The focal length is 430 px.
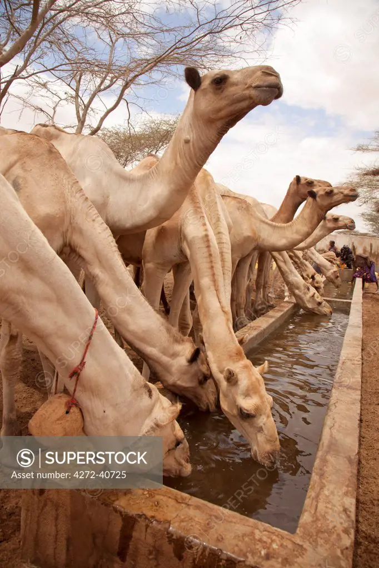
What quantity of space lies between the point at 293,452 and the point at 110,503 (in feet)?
6.68

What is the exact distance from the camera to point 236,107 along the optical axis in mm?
3752

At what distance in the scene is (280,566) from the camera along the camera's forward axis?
1.87 metres

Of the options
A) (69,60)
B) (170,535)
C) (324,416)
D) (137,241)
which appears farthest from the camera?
(69,60)

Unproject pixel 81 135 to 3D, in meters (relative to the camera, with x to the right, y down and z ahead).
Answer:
(-1.35, -1.86, 5.31)

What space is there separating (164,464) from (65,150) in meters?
4.03

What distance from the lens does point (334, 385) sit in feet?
15.9

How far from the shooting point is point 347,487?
269 cm

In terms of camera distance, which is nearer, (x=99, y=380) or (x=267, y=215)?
(x=99, y=380)

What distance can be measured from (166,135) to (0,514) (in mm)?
17525

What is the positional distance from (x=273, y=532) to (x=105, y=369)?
3.76ft

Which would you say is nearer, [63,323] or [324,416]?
[63,323]

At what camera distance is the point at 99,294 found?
330 cm

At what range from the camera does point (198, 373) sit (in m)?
3.73

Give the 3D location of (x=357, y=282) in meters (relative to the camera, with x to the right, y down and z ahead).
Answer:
(7.19, -0.06, 18.27)

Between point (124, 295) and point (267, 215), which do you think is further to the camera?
point (267, 215)

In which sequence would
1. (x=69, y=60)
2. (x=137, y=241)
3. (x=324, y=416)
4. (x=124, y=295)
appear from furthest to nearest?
(x=69, y=60), (x=137, y=241), (x=324, y=416), (x=124, y=295)

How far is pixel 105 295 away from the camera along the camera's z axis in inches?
128

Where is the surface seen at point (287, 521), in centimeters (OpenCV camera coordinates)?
(65, 157, 280)

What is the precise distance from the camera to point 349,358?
5961 millimetres

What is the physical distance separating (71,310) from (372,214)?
4441cm

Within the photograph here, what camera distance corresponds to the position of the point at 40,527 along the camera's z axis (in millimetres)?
2219

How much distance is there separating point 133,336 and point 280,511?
5.36 feet
